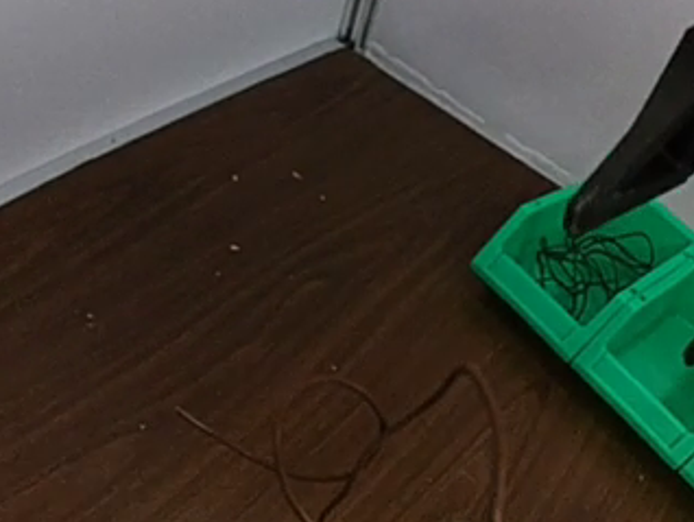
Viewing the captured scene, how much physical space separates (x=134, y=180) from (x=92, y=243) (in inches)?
3.27

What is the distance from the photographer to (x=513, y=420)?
544 millimetres

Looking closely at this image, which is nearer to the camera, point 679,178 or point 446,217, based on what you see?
point 679,178

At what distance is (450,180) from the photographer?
28.69 inches

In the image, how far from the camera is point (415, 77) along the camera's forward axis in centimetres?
85.0

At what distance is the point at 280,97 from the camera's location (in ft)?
2.515

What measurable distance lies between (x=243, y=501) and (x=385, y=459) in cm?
10.4

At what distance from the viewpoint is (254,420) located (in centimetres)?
50.7

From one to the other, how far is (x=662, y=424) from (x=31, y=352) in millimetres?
466

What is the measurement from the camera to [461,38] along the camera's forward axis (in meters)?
0.821

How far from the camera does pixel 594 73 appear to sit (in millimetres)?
731

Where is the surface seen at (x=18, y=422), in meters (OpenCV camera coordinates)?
(-0.225, 0.111, 0.464)

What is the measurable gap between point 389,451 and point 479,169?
0.349 m

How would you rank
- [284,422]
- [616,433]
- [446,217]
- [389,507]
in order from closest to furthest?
[389,507] < [284,422] < [616,433] < [446,217]

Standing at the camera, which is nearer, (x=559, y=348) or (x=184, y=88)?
(x=559, y=348)

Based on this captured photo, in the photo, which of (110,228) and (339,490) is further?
(110,228)

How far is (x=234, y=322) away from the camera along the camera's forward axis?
0.560 metres

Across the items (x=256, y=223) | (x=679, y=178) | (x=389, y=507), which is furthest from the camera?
(x=256, y=223)

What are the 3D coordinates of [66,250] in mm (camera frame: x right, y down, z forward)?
(-228, -5, 572)

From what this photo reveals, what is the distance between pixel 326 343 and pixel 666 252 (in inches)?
12.80

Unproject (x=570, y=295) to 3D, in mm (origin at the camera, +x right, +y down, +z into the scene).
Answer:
(201, 33, 644)

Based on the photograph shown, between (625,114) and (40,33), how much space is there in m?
0.582

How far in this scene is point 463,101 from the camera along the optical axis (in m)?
0.866
